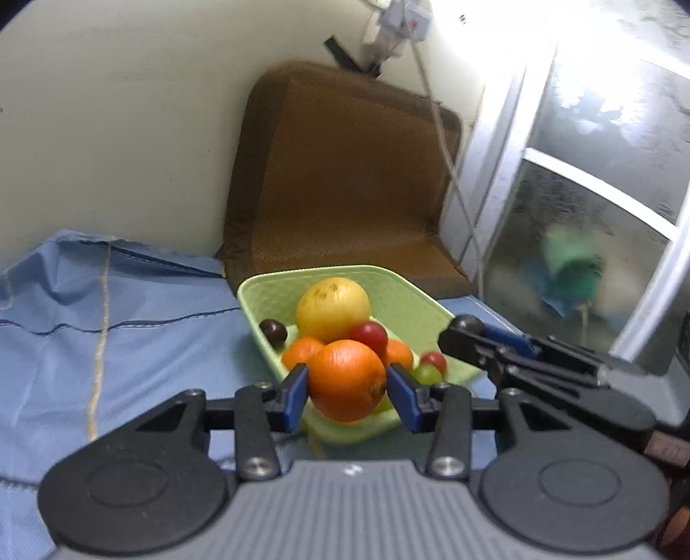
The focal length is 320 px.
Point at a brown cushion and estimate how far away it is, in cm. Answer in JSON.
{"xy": [341, 175], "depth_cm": 40.9}
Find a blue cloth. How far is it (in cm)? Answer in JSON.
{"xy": [178, 329], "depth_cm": 26.6}
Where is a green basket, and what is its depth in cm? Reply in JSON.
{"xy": [408, 313], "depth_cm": 32.7}
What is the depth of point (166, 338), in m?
0.251
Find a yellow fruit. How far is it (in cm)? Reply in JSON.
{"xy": [334, 306], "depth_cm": 25.3}
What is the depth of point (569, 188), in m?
0.432
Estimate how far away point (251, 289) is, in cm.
26.7
